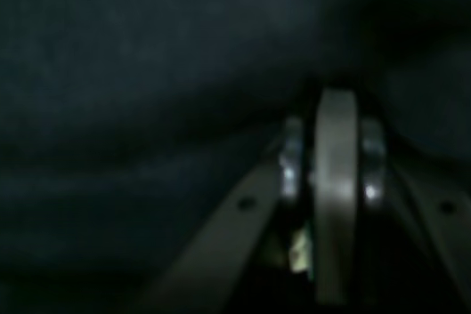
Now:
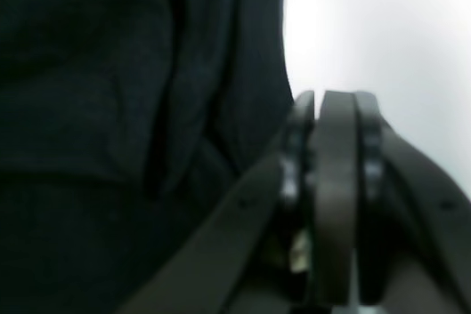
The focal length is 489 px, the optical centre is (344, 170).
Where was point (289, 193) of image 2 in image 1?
on the gripper
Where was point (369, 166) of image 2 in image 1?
on the gripper
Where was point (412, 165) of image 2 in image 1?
on the gripper
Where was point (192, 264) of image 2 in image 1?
on the gripper
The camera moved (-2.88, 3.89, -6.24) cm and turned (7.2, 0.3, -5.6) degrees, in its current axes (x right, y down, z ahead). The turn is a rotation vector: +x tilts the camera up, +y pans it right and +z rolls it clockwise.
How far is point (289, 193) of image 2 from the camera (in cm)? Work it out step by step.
Match in image 1: it moves with the camera, so can't triangulate
Estimated depth ≈ 9.2 cm
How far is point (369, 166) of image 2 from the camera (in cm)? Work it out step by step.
Match in image 1: it moves with the camera, so can't triangulate
Estimated depth ≈ 9.4 cm
